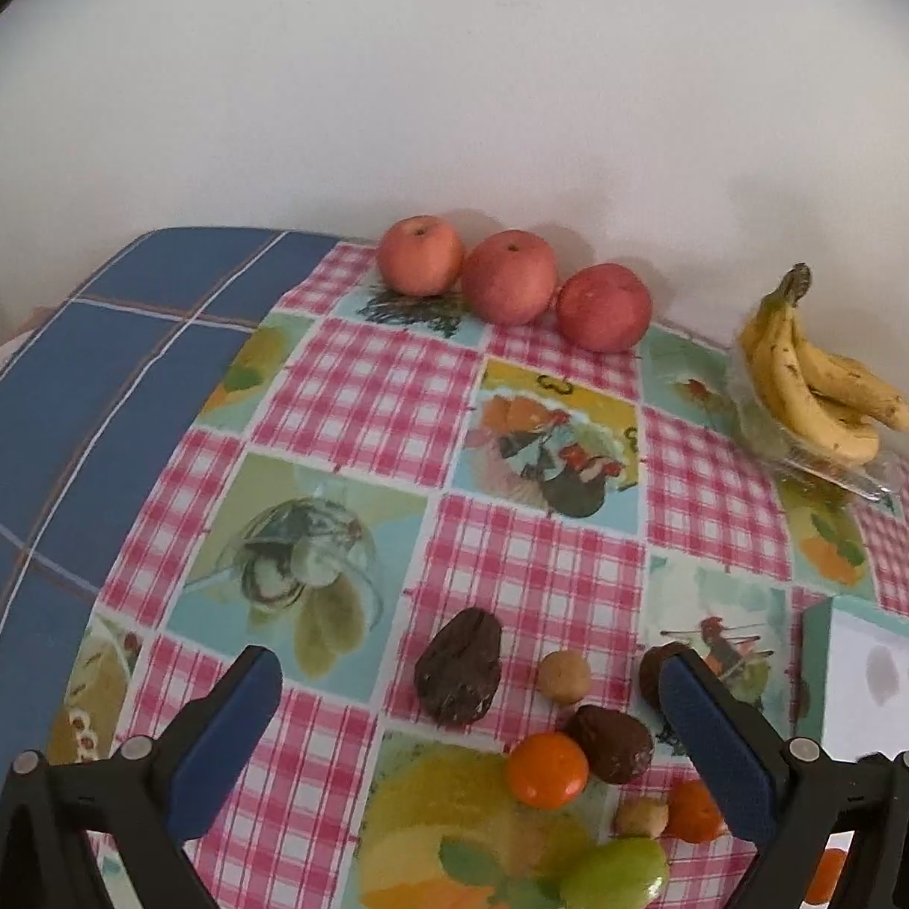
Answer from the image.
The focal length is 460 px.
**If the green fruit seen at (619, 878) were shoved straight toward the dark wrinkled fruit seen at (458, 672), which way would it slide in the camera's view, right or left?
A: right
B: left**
B: left

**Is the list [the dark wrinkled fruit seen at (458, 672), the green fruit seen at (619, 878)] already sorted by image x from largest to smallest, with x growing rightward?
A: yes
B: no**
B: no

